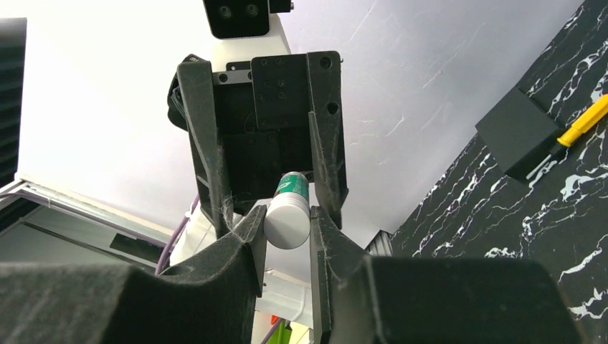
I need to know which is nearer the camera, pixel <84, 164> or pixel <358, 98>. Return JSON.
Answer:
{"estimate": "pixel <358, 98>"}
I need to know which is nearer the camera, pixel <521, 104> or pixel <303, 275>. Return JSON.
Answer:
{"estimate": "pixel <521, 104>"}
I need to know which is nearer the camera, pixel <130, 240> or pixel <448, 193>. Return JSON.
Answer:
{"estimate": "pixel <448, 193>"}
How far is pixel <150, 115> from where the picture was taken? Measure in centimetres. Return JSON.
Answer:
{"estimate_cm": 72.2}
